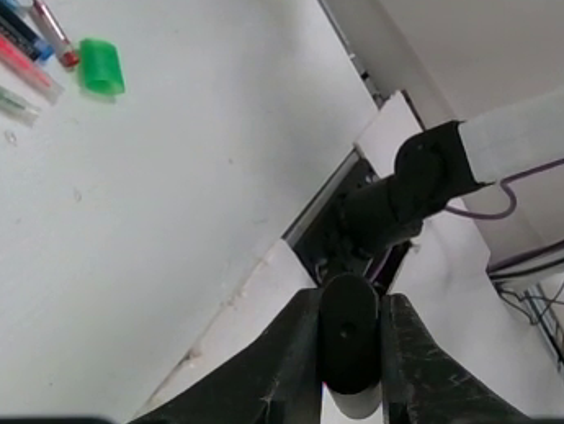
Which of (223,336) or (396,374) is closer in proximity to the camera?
(396,374)

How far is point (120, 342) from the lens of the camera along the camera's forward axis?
0.381 m

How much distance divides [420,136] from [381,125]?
235mm

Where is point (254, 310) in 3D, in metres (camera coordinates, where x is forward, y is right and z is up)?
(0.478, -0.020, -0.072)

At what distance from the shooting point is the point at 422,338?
10.8cm

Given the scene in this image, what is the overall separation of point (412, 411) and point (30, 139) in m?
0.351

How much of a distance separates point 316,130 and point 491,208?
363 mm

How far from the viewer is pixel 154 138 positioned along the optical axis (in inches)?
18.19

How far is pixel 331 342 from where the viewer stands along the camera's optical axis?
127 mm

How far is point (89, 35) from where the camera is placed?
449 millimetres

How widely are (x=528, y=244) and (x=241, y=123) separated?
52.4 centimetres

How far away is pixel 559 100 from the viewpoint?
471 millimetres

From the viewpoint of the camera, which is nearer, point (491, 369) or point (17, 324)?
point (17, 324)

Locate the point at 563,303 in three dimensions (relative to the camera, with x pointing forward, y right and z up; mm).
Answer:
(1112, 515, -168)

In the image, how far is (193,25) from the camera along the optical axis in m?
0.546

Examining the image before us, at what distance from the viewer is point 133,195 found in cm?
42.9

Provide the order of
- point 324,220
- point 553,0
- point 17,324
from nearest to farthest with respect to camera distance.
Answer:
1. point 17,324
2. point 324,220
3. point 553,0

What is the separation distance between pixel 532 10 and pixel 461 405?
31.09 inches

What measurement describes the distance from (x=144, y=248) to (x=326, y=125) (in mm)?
303

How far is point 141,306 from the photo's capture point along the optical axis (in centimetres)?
40.2

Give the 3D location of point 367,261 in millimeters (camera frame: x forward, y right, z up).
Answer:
(610, 82, -47)

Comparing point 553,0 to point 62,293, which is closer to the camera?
point 62,293

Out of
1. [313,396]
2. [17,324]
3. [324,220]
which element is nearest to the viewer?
[313,396]
